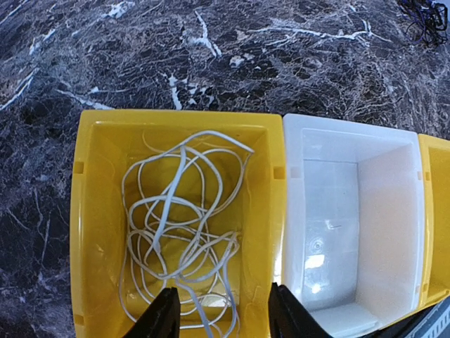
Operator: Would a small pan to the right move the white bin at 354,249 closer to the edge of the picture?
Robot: no
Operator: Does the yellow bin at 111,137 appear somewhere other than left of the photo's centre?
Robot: no
